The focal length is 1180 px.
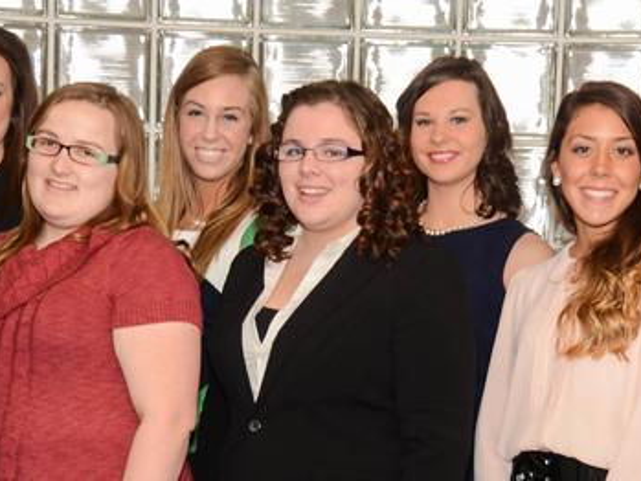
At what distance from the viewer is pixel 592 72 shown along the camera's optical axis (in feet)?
12.3

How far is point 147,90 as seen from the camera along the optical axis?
12.1 ft

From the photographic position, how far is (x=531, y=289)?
2357 millimetres

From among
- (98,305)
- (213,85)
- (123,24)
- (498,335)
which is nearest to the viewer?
(98,305)

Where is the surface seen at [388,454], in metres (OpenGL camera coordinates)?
(0.12, -0.37, -2.08)

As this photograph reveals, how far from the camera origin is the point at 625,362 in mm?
2181

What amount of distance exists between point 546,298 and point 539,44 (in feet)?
5.41

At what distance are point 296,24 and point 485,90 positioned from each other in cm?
109

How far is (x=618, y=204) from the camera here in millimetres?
2312

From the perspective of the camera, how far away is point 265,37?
3707 millimetres

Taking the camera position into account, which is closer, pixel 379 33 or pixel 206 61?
pixel 206 61

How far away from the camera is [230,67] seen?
2.87m

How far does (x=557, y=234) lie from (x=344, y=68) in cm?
85

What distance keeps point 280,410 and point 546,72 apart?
2014mm

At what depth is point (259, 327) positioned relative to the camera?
2189 millimetres

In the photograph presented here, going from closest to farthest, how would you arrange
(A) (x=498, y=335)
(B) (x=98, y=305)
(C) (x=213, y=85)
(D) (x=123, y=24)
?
(B) (x=98, y=305) → (A) (x=498, y=335) → (C) (x=213, y=85) → (D) (x=123, y=24)

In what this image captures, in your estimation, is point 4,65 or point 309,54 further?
point 309,54

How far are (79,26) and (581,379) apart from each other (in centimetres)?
210

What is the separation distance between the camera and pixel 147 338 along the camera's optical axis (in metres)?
1.91

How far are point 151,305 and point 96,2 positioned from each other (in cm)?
197

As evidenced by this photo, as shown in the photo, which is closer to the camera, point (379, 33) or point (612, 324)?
point (612, 324)

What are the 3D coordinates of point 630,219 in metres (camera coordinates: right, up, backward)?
(0.60, 0.04, -2.32)

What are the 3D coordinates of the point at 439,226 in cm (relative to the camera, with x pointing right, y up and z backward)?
(28, 3, -278)
